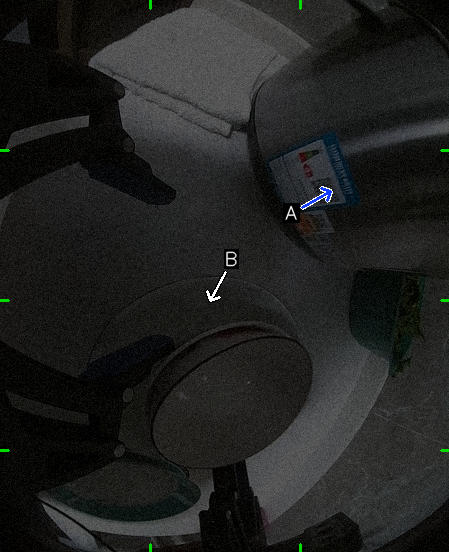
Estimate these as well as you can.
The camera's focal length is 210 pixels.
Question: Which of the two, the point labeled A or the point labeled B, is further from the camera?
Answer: point labeled B

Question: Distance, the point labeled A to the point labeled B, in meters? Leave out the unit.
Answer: 0.11

